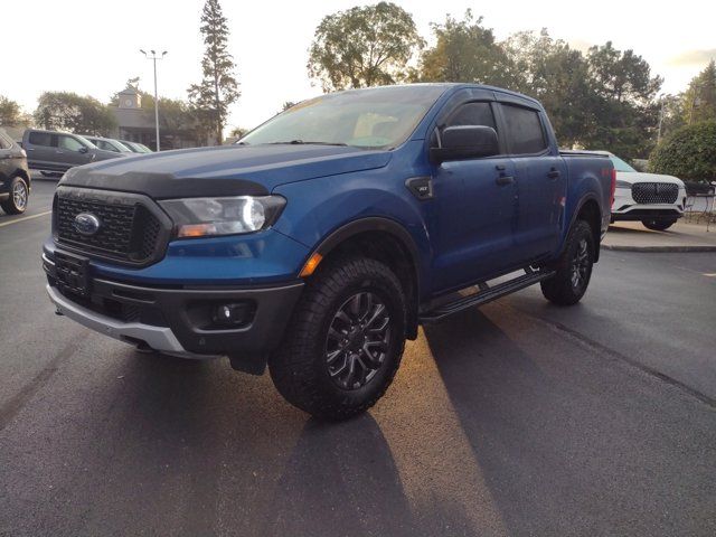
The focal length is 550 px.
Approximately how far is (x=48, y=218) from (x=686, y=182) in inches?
709

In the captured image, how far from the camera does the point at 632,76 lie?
68.1 metres

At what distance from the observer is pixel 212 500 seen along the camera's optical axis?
7.29 ft

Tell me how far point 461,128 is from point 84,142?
19.7m

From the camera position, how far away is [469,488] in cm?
235

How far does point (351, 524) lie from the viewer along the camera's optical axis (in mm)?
2105

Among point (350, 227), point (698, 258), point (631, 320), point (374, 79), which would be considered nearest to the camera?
point (350, 227)

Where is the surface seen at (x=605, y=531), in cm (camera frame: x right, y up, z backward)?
(94, -100, -209)

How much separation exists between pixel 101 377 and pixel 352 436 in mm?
1687

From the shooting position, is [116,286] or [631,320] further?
[631,320]

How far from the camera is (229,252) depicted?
2342 mm

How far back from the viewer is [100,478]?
235 cm

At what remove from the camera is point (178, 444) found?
2.64 m

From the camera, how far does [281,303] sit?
95.1 inches

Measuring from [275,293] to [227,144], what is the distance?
184 centimetres

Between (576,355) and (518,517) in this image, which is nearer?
(518,517)

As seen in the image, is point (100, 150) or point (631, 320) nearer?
point (631, 320)

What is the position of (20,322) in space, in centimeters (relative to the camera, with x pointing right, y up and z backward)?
(-267, -43, -435)

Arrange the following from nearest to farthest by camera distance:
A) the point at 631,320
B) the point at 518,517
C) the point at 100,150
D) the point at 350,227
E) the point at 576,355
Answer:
the point at 518,517, the point at 350,227, the point at 576,355, the point at 631,320, the point at 100,150

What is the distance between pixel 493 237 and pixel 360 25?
170 feet

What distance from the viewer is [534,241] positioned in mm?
4332

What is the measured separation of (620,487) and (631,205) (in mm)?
10033

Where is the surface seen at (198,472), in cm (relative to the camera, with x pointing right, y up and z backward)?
(-70, -90, -242)
